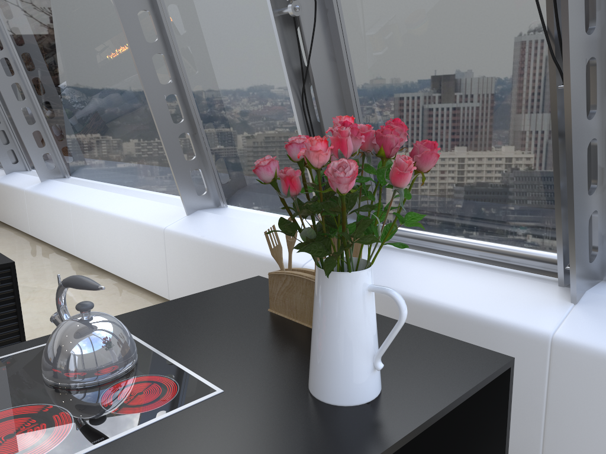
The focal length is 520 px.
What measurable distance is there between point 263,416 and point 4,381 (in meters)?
0.64

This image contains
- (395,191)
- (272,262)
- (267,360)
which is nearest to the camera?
(395,191)

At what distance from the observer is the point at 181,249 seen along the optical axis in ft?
12.7

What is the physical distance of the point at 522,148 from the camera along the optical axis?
2267mm

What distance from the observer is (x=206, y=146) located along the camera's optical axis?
407 centimetres

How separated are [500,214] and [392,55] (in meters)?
0.92

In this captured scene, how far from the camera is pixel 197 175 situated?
4.38 meters

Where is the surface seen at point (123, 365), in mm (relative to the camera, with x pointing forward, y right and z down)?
(1254, -429, 330)

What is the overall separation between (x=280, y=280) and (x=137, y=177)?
406 cm

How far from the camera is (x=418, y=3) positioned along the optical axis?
91.1 inches

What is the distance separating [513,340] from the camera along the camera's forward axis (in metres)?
2.05

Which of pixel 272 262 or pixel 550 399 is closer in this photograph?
pixel 550 399

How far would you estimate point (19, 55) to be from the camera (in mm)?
6107

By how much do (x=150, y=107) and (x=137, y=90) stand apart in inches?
31.6

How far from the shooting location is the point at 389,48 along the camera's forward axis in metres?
2.52

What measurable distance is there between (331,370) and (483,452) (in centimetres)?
59

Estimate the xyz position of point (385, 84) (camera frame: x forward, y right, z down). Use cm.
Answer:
(263, 41, -71)

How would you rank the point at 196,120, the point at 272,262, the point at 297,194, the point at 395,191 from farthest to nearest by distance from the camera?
the point at 196,120 → the point at 272,262 → the point at 297,194 → the point at 395,191

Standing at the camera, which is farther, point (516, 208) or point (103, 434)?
point (516, 208)

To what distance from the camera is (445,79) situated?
238 cm

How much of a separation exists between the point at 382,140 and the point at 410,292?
4.86ft

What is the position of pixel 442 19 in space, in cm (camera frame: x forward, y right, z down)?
(226, 60, -90)

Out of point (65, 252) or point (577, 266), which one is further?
point (65, 252)
